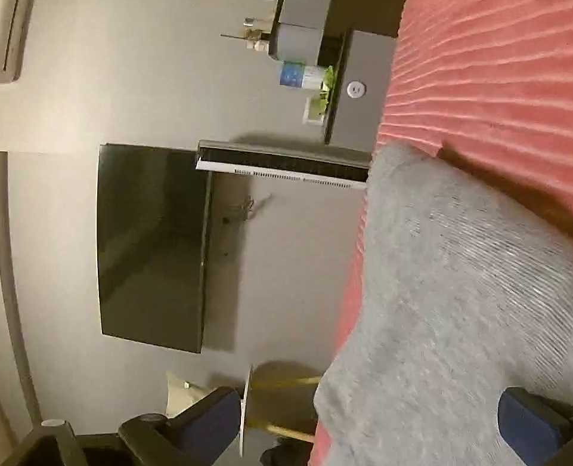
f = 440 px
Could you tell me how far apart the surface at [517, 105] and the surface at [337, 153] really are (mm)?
1723

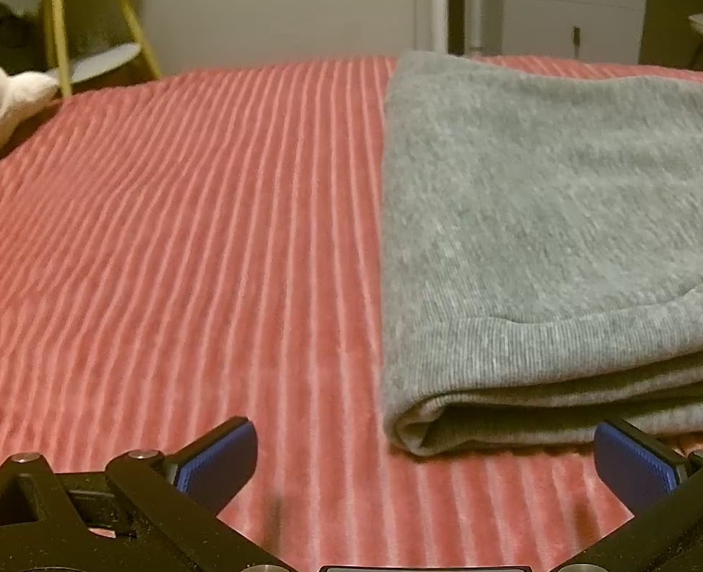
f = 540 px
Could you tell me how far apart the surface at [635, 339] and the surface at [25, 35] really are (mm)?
2300

